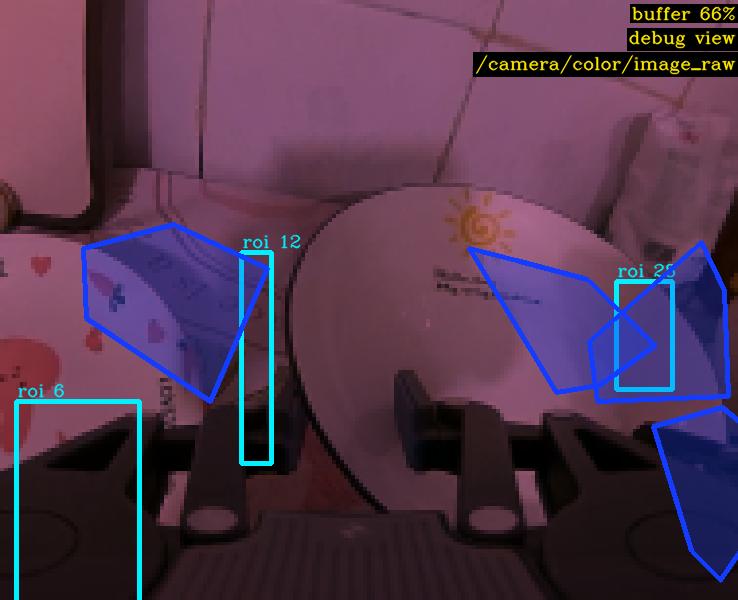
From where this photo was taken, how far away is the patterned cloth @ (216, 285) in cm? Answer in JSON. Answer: {"answer_cm": 23.7}
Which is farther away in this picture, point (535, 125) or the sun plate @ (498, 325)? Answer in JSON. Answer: {"answer": "point (535, 125)"}
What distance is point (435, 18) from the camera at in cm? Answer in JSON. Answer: {"answer_cm": 22.4}
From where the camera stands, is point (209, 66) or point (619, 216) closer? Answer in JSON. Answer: {"answer": "point (209, 66)"}
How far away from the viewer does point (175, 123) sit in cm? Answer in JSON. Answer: {"answer_cm": 26.4}
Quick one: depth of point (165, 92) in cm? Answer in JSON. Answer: {"answer_cm": 24.7}
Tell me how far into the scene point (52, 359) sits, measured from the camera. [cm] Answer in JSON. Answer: {"answer_cm": 18.0}
